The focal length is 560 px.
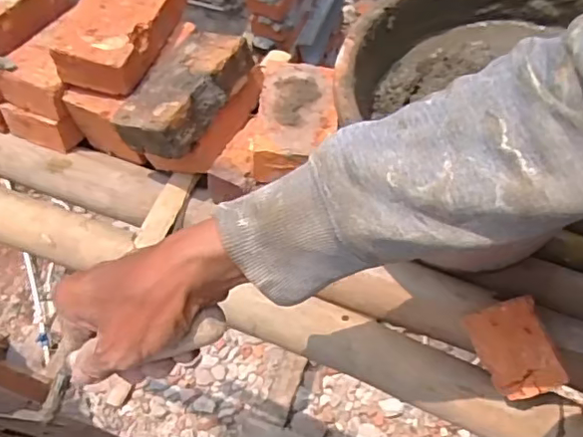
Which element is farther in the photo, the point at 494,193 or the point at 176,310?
the point at 176,310

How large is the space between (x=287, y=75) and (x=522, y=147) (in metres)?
0.398

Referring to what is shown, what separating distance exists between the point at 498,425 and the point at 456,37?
36.9 centimetres

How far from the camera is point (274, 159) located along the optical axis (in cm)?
54.0

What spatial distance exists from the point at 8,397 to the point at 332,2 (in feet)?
4.090

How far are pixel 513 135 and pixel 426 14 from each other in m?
0.298

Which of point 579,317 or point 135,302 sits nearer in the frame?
point 135,302

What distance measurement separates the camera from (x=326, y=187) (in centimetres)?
29.8

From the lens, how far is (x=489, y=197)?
267mm

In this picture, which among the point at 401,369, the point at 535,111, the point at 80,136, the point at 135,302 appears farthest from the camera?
the point at 80,136

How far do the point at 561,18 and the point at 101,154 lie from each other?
50.4 cm

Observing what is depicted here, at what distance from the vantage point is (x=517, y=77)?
0.270m

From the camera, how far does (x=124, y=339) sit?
0.337 meters

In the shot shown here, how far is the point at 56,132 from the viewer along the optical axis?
2.086 ft

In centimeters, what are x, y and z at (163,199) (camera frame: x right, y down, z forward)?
(-13.6, -2.0, 61.2)

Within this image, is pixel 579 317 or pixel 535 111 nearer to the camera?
pixel 535 111

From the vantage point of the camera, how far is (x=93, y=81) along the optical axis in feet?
1.905

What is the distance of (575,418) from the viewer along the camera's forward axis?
49.0 cm

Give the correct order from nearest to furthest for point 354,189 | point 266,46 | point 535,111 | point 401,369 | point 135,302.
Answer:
point 535,111 → point 354,189 → point 135,302 → point 401,369 → point 266,46

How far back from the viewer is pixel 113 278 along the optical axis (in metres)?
0.345

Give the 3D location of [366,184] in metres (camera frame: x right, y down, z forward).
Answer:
(0.039, -0.018, 0.293)

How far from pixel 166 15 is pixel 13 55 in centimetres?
16.9

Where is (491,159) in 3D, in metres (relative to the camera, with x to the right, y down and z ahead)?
(0.098, -0.029, 0.270)
